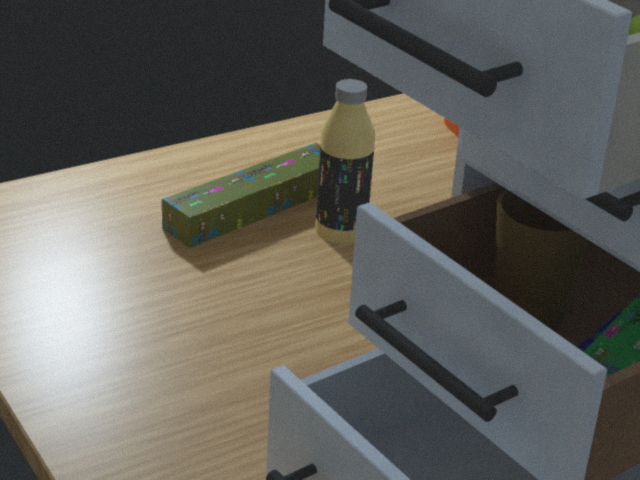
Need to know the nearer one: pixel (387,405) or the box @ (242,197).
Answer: Pixel (387,405)
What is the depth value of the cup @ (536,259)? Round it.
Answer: About 95 cm
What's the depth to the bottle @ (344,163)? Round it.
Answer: About 129 cm
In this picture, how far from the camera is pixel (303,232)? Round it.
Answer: About 135 cm
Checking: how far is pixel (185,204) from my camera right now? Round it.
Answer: About 132 cm
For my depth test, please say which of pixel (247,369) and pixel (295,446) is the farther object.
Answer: Pixel (247,369)
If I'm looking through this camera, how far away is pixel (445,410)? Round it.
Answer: About 110 cm
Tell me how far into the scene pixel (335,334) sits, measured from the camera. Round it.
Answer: About 120 cm
